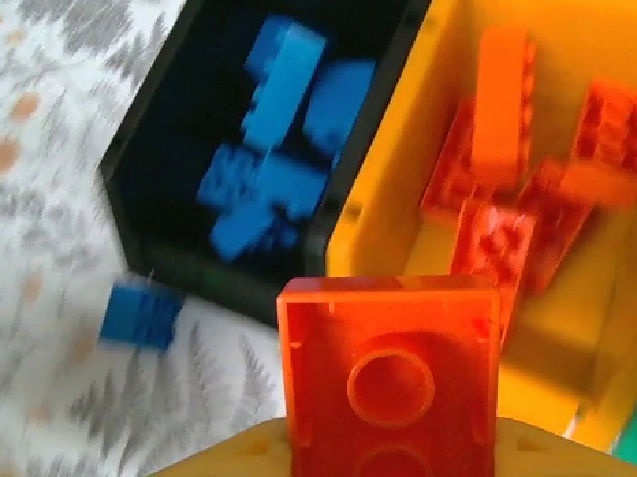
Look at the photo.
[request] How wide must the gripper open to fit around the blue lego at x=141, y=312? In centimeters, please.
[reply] 3.5 cm
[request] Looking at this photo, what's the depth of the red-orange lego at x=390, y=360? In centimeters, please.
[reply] 7.3 cm
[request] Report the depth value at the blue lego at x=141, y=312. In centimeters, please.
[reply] 27.2 cm
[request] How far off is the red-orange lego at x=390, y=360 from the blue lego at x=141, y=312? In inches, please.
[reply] 9.3 in
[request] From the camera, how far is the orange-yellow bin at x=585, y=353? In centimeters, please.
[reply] 24.3 cm
